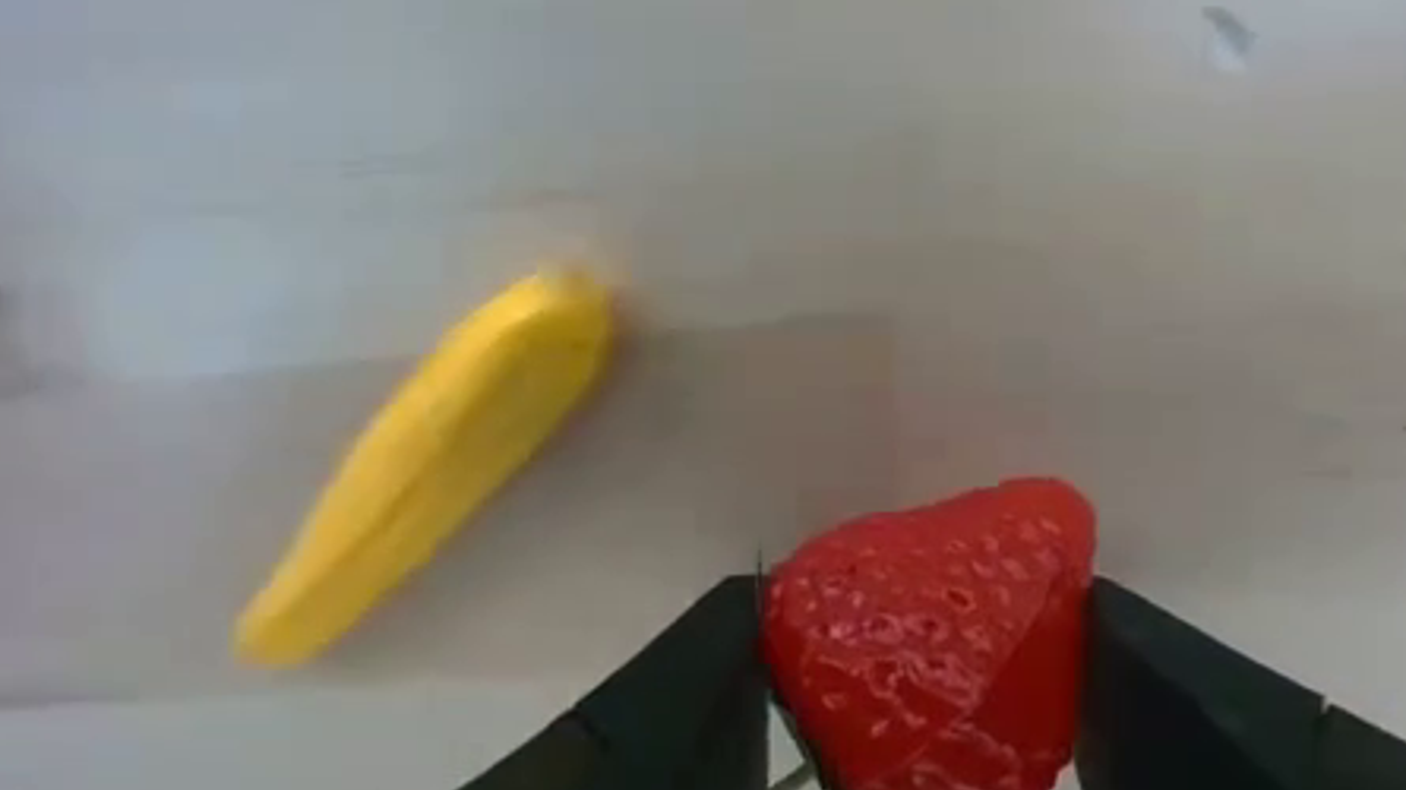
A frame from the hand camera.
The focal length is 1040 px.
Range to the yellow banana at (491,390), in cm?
10.4 cm from the camera.
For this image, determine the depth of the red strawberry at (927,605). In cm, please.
Its depth is about 9.5 cm.
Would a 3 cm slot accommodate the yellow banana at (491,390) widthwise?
Yes.
